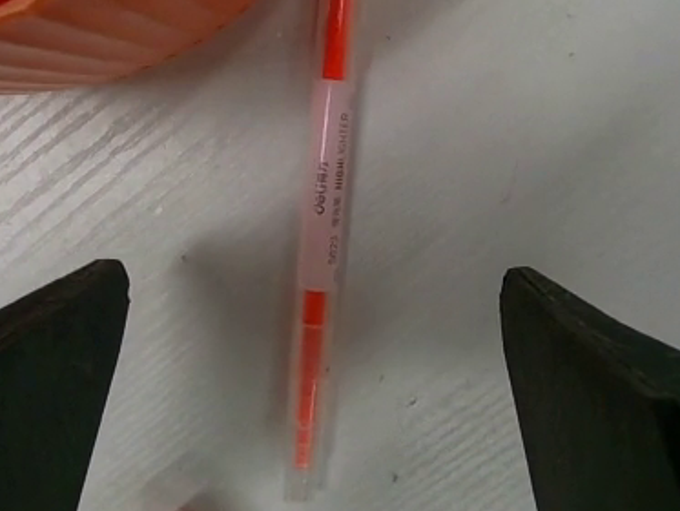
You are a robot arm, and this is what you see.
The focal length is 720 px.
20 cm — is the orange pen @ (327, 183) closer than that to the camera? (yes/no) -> yes
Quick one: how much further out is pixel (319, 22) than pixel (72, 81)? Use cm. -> 4.2
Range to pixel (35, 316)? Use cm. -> 11.0
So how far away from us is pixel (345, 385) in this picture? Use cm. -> 17.8
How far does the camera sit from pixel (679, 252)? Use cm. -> 17.0
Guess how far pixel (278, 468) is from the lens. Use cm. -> 18.2
